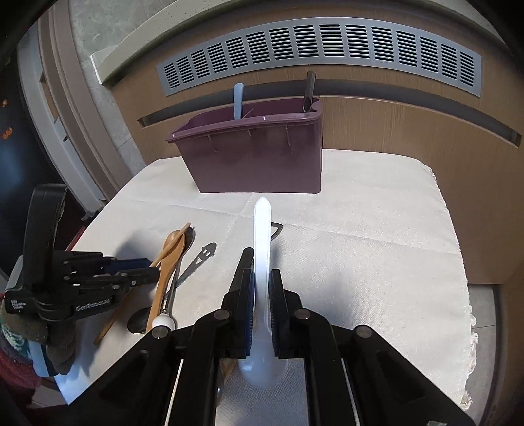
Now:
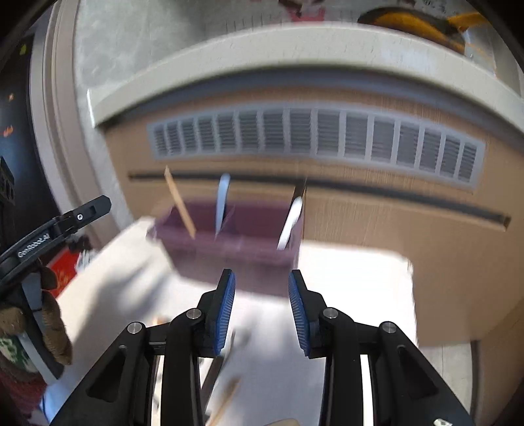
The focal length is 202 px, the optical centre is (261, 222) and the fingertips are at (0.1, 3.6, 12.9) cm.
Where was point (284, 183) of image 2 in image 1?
[297, 91]
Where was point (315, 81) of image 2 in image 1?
[313, 1]
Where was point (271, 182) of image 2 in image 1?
[284, 94]
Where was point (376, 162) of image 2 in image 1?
[381, 61]
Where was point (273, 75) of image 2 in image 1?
[274, 1]
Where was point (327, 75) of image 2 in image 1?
out of view
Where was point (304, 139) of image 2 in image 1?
[311, 47]
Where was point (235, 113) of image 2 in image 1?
[243, 36]
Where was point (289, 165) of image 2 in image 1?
[300, 71]
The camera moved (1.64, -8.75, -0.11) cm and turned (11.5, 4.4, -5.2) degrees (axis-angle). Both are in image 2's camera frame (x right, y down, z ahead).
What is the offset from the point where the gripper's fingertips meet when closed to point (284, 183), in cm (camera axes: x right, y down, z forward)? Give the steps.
In image 1: (297, 91)
Lens distortion: too large to triangulate
Estimated depth ≈ 31.1 cm
Right of the camera ≈ 3.6 cm
Down from the camera ≈ -6.2 cm
Offset = (right, down, depth) - fingertips = (3.6, -6.2, 31.1) - (0.1, 3.6, 12.9) = (3.5, -9.8, 18.2) cm
Between the fingers? no
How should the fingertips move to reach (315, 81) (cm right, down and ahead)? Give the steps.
In image 1: (313, 1)
Lens distortion: too large to triangulate
Estimated depth ≈ 20.6 cm
Right of the camera ≈ 7.0 cm
Down from the camera ≈ -18.1 cm
Offset = (right, down, depth) - fingertips = (7.0, -18.1, 20.6) - (0.1, 3.6, 12.9) = (6.9, -21.7, 7.7) cm
Between the fingers? no
